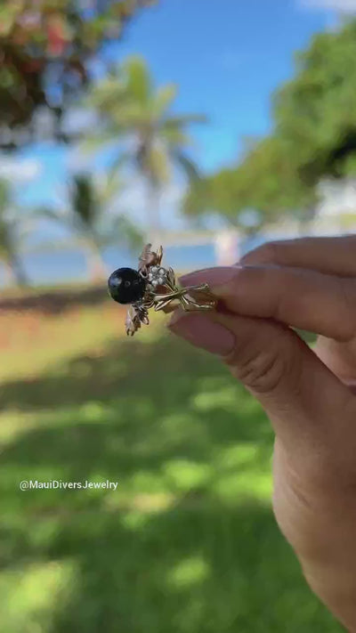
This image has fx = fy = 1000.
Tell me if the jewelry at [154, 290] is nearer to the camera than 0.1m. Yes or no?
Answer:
no
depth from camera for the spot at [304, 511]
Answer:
The z-distance from the camera to the spot at [304, 511] is 0.255m.
